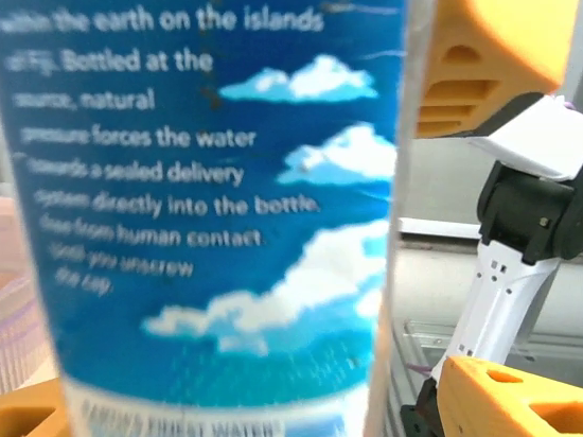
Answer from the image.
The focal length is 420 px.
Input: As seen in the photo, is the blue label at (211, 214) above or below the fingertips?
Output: The blue label at (211, 214) appears above the fingertips in the photo.
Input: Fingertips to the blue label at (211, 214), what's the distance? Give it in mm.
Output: 60 millimetres in a straight line.
